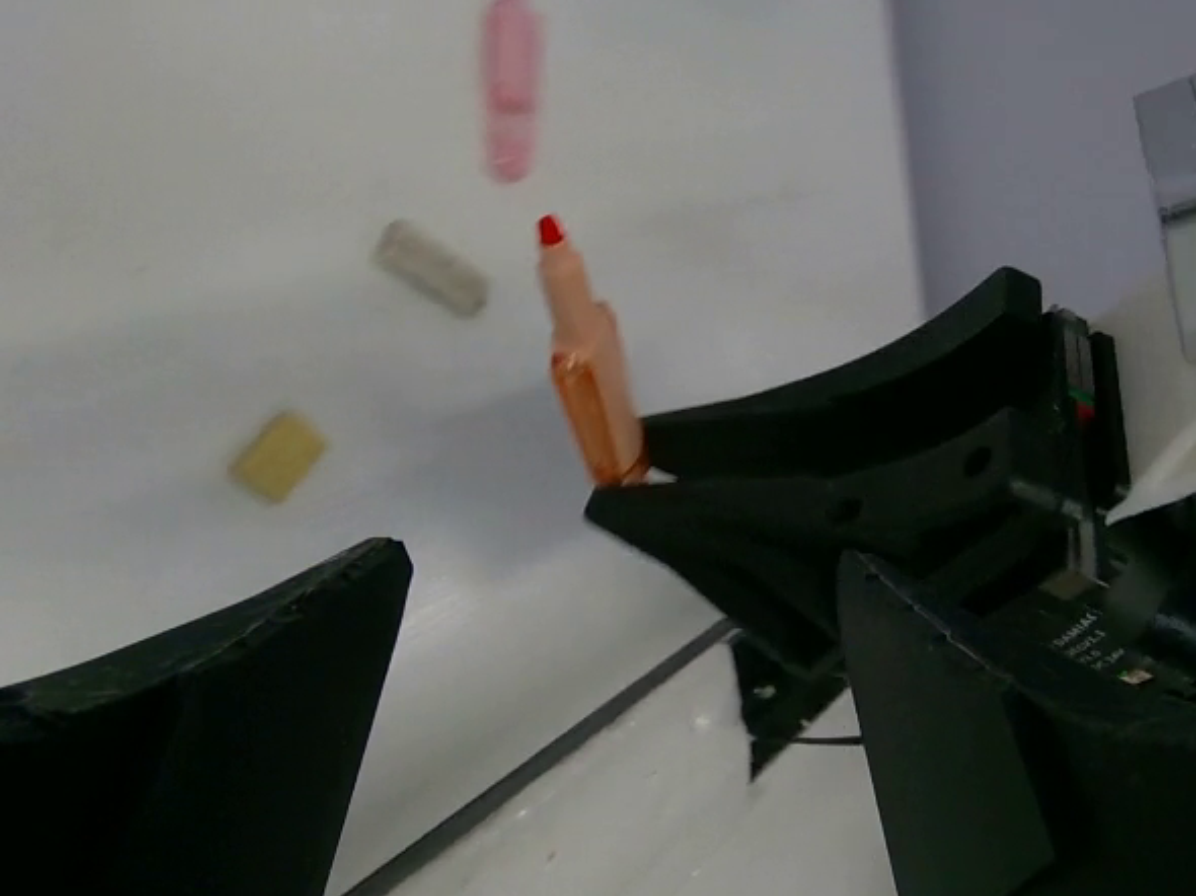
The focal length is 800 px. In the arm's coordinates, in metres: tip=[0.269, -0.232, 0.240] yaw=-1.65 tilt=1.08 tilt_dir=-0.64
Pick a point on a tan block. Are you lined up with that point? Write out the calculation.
Tan block: at (276, 461)
Where the gripper would land if lowered straight down: (223, 496)
Gap right in the image ≈ 0.017 m
Gap up in the image ≈ 0.014 m
Image right, in the arm's axes = (cos(yaw), sin(yaw)) = (cos(-1.65), sin(-1.65)) = (-0.079, -0.997)
Image up, in the arm's axes = (-sin(yaw), cos(yaw)) = (0.997, -0.079)
Move = gap right × image right + gap up × image up = 0.017 × (-0.079, -0.997) + 0.014 × (0.997, -0.079) = (0.013, -0.018) m
Goal = tip + move = (0.269, -0.232) + (0.013, -0.018) = (0.282, -0.250) m
Length of the move = √(0.013² + (-0.018)²) = 0.022 m
Lined up (within 0.02 m)? 0.022 ≥ 0.02, so no
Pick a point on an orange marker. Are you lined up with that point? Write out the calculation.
Orange marker: at (588, 363)
Where the gripper would land if lowered straight down: (223, 496)
Gap right in the image ≈ 0.031 m
Gap up in the image ≈ 0.043 m
Image right, in the arm's axes = (cos(yaw), sin(yaw)) = (cos(-1.65), sin(-1.65)) = (-0.079, -0.997)
Image up, in the arm's axes = (-sin(yaw), cos(yaw)) = (0.997, -0.079)
Move = gap right × image right + gap up × image up = 0.031 × (-0.079, -0.997) + 0.043 × (0.997, -0.079) = (0.040, -0.034) m
Goal = tip + move = (0.269, -0.232) + (0.040, -0.034) = (0.309, -0.266) m
Length of the move = √(0.040² + (-0.034)²) = 0.052 m
Lined up (within 0.02 m)? 0.052 ≥ 0.02, so no
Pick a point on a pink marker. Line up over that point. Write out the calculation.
Pink marker: at (511, 25)
Where the gripper would land if lowered straight down: (223, 496)
Gap right in the image ≈ 0.128 m
Gap up in the image ≈ 0.229 m
Image right, in the arm's axes = (cos(yaw), sin(yaw)) = (cos(-1.65), sin(-1.65)) = (-0.079, -0.997)
Image up, in the arm's axes = (-sin(yaw), cos(yaw)) = (0.997, -0.079)
Move = gap right × image right + gap up × image up = 0.128 × (-0.079, -0.997) + 0.229 × (0.997, -0.079) = (0.218, -0.146) m
Goal = tip + move = (0.269, -0.232) + (0.218, -0.146) = (0.487, -0.378) m
Length of the move = √(0.218² + (-0.146)²) = 0.262 m
Lined up to begin with (within 0.02 m)? 0.262 ≥ 0.02, so no
